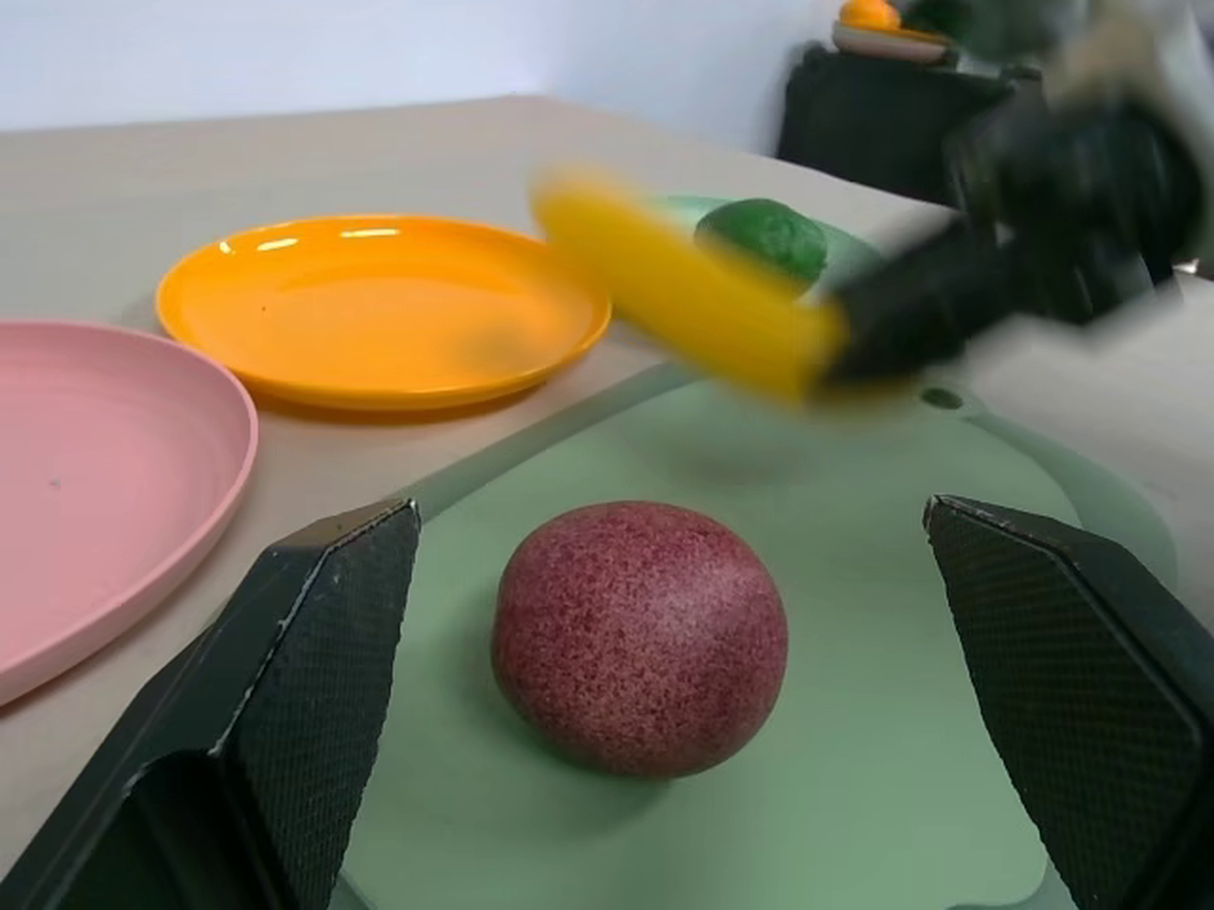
width of the reddish-purple fruit in scene: 6cm
